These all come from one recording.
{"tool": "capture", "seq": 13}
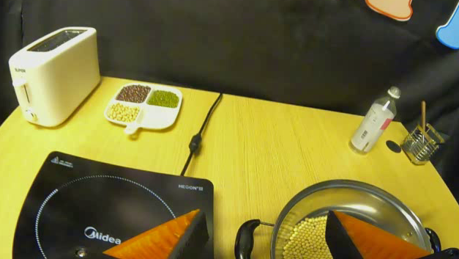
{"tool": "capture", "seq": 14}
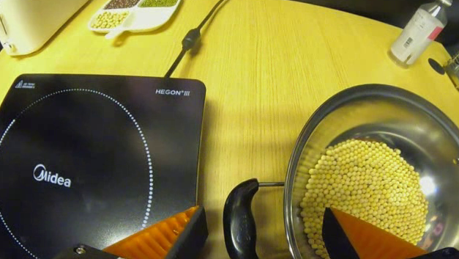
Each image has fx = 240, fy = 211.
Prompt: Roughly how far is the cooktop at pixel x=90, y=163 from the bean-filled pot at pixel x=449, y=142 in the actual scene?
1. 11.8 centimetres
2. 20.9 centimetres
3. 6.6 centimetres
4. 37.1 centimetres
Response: 4

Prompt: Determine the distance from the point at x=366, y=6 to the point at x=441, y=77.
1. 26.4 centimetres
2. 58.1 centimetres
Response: 1

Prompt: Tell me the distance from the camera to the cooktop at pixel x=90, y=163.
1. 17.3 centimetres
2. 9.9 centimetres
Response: 1

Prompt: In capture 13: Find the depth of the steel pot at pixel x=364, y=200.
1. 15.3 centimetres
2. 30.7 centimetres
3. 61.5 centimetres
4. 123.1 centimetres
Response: 2

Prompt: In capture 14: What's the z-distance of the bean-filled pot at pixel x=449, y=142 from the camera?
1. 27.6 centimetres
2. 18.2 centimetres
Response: 2

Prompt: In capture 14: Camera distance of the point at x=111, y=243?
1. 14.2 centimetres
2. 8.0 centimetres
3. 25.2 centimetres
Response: 1

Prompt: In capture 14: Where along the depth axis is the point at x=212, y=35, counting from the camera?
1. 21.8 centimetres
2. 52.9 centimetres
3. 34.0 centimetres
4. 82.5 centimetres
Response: 3

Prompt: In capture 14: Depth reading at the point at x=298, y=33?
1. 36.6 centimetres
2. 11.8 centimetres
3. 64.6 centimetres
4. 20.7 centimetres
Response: 1

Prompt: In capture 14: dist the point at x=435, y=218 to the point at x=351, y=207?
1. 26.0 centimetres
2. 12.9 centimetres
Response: 2

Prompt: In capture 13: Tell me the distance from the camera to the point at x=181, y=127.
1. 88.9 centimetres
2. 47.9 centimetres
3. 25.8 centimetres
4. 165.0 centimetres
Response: 2

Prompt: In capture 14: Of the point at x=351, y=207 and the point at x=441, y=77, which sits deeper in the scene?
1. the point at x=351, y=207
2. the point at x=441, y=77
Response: 2

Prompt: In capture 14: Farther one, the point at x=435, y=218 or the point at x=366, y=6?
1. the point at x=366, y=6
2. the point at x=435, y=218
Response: 1

